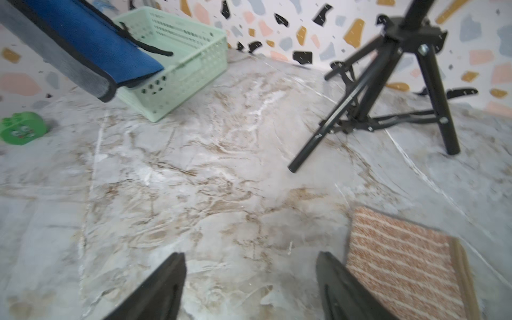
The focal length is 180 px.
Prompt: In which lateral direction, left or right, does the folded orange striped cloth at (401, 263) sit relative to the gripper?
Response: right

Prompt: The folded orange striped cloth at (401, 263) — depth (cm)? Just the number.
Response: 20

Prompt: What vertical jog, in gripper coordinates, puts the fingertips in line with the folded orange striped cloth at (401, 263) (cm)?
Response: down 10

